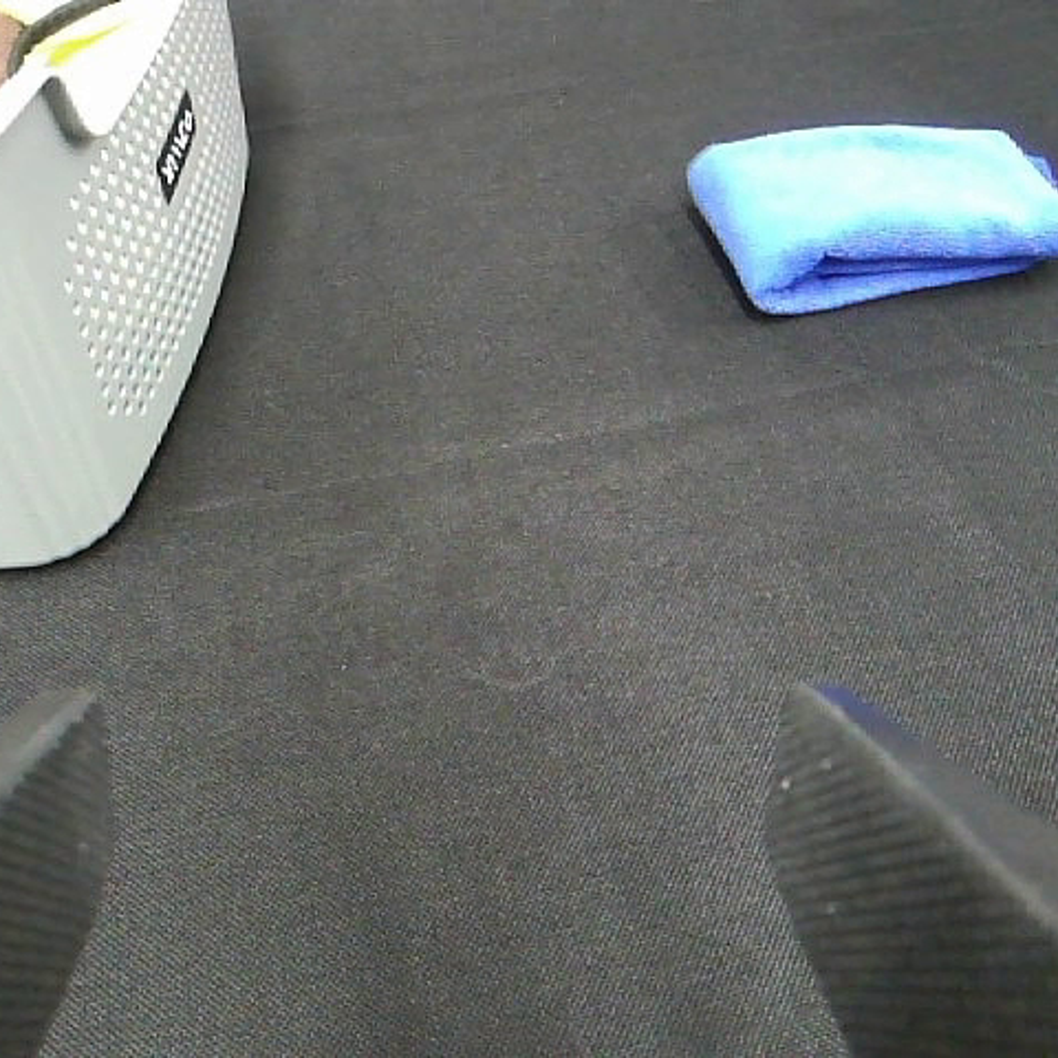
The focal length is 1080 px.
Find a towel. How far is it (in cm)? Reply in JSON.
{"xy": [847, 214], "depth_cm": 48.6}
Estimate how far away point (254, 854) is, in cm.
36.1
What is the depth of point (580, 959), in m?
0.34
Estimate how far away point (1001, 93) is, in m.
0.65
